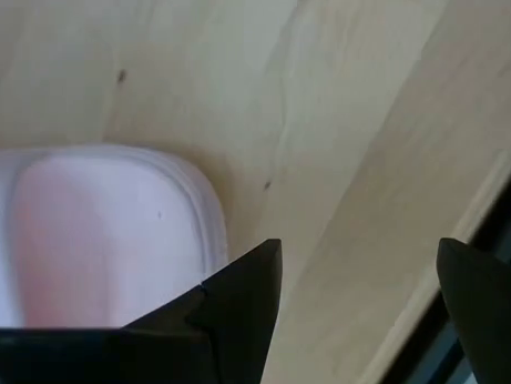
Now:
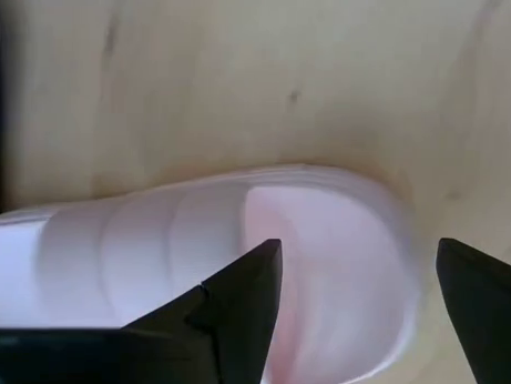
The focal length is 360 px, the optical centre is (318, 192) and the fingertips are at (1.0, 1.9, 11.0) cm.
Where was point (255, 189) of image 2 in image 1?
[55, 158]
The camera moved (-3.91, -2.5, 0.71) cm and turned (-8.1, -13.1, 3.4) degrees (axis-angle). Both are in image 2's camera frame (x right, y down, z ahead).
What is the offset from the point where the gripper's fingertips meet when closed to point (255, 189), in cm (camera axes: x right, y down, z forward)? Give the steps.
Same point in image 1: (55, 158)
Lens distortion: small
With the camera's turn undone = (55, 158) rotated by (8.1, 13.1, -3.4) degrees = (159, 125)
Shift in x = 159 - 255 = -96 px
Pixels from centre = 159 - 318 = -159 px
Depth = (focal length * move right - pixels from centre * move ahead) / shift = (360 * (-3.91) - (-159) * 0.71) / (-96) = (-1407.6 - (-112.89)) / (-96) = -1294.71 / (-96) = 13.5 cm
Right of the camera = (x - centre x) * depth / focal length = (255 - 318) * 13.5 / 360 = -2.4 cm
Down from the camera = (y - centre y) * depth / focal length = (189 - 192) * 13.5 / 360 = -0.1 cm
From the fingertips = (right, down, depth) - fingertips = (-2.4, -0.1, 13.5) - (1.0, 1.9, 11.0) = (-3.4, -2.0, 2.5) cm
If I closed now, would that point be between the fingertips? no
